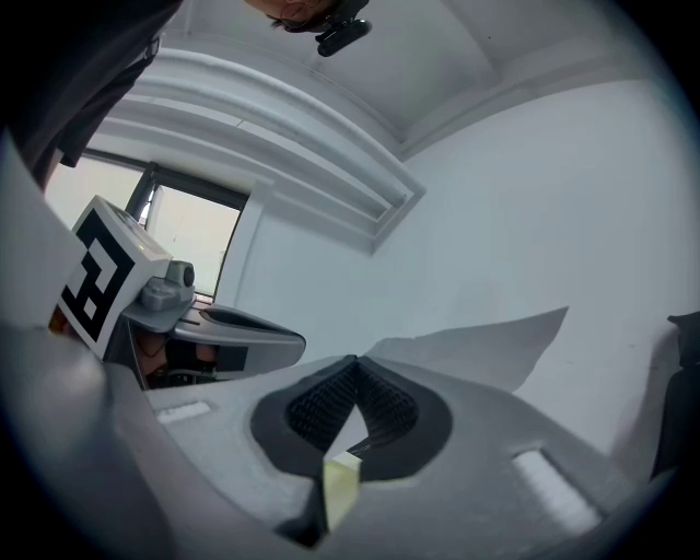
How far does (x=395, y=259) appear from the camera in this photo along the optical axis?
1.224 m

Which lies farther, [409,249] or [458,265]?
[409,249]

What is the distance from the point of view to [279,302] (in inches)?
40.22

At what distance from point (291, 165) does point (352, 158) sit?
0.468 meters

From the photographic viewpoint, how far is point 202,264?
42.88 inches

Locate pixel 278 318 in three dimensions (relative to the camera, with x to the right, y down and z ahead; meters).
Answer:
(-0.485, 0.286, 1.007)

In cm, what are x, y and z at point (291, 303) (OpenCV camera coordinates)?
(-41.3, 19.2, 106.7)

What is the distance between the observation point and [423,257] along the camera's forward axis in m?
1.017

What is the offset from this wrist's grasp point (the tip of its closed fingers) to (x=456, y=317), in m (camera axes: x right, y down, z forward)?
(0.534, 0.164, 0.639)

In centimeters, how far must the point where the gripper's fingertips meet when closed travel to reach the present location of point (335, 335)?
120.3

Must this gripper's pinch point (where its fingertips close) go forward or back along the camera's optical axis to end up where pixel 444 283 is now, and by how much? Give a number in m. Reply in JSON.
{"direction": "forward", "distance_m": 0.747}

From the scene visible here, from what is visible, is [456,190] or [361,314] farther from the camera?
[361,314]

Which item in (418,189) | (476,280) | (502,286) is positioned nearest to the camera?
(502,286)

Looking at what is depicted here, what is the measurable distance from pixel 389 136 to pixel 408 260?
179.3 centimetres

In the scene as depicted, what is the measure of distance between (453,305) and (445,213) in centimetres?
59.0

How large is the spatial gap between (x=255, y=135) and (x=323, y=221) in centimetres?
78.7

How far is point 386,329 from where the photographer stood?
1090 millimetres

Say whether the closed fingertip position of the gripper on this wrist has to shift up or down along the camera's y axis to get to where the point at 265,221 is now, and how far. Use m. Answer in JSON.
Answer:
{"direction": "up", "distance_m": 0.410}

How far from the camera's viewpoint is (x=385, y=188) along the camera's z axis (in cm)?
122.8

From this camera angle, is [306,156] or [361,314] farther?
[361,314]

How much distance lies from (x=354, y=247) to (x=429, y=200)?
70.1 cm

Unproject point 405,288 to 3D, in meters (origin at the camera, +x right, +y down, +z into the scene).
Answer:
(0.351, 0.088, 1.074)

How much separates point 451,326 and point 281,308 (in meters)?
1.010

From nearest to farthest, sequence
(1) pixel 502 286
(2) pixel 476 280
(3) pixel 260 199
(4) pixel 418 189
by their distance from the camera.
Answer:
(1) pixel 502 286
(2) pixel 476 280
(3) pixel 260 199
(4) pixel 418 189

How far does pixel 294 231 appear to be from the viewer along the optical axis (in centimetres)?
111.6

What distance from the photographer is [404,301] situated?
1.049 m

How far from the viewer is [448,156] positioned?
3.333 ft
